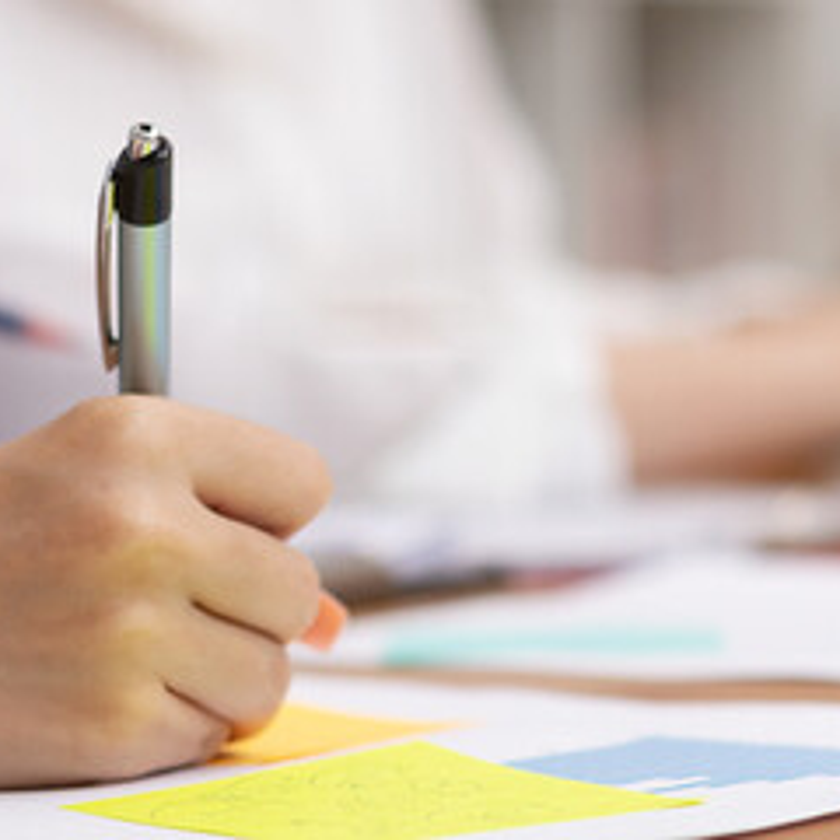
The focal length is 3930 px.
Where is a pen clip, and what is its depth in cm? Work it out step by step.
Location: (106, 271)
Edges: (106, 369), (113, 159)
Span in pixels = √((113 − 106)² + (369 − 159)²) = 210 px
Actual span ≈ 3.6 cm
Depth = focal length × actual span / span in pixels = 3930 × 3.6 / 210 = 67.4 cm
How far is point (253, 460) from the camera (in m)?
0.677
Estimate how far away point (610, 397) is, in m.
1.400
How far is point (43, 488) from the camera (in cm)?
65.8
